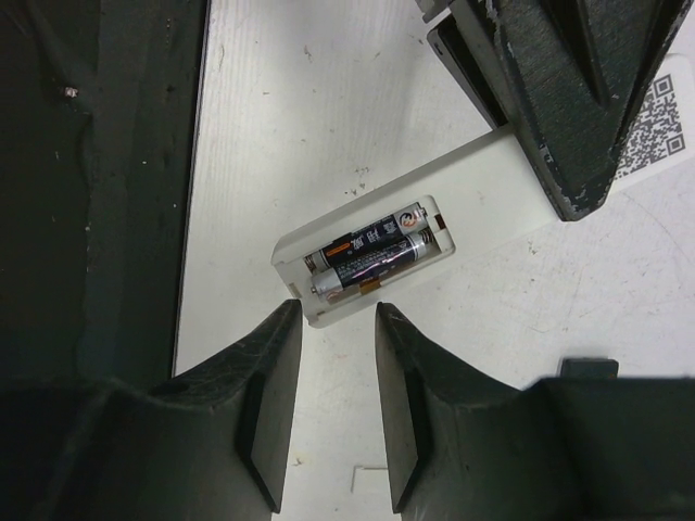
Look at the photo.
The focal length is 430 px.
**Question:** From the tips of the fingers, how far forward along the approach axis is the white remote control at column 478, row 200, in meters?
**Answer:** 0.033

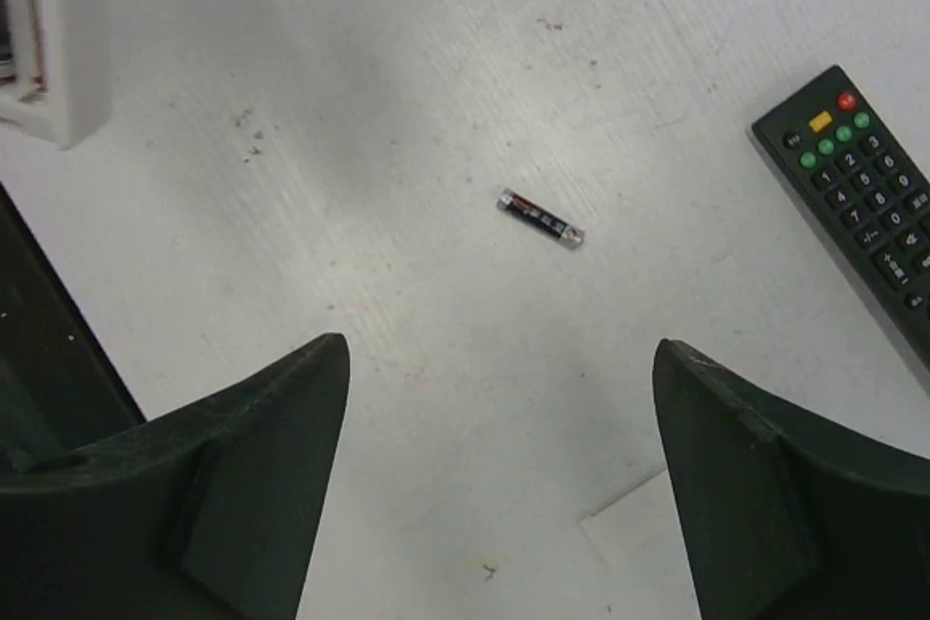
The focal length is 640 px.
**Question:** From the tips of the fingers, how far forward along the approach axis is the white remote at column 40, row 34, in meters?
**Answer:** 0.054

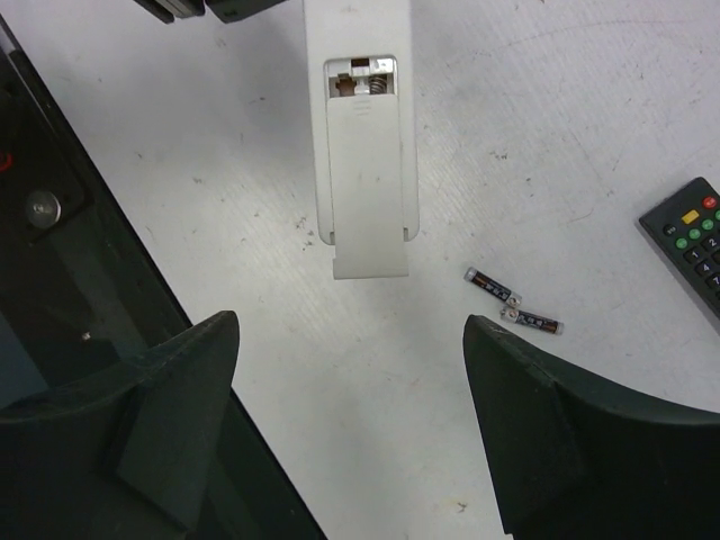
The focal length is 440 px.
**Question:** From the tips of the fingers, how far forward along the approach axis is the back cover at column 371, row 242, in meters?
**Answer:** 0.023

